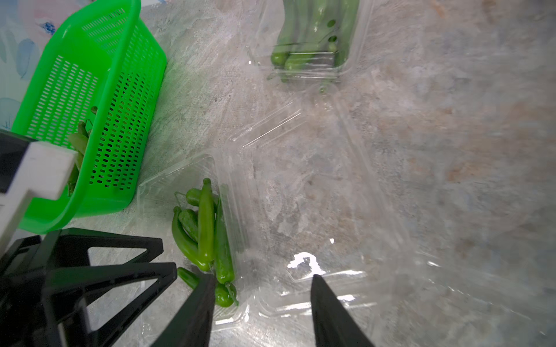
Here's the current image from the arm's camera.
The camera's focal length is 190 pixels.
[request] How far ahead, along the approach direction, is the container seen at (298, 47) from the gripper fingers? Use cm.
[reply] Around 21.8 cm forward.
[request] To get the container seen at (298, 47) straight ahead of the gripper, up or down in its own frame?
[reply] It's up in the gripper's frame.
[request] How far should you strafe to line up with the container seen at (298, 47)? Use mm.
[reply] 38 mm to the right.
